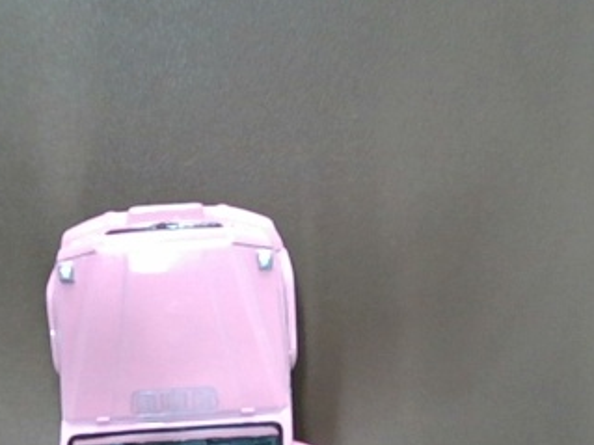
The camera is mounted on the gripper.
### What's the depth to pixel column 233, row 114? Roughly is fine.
Somewhere near 16 cm.

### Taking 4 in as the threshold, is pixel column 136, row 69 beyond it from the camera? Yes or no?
Yes

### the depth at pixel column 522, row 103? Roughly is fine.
Somewhere near 17 cm.

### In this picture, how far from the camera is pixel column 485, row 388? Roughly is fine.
18 cm, roughly.

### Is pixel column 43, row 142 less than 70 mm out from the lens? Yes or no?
No

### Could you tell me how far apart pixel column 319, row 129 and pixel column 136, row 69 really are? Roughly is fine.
Roughly 4 cm.

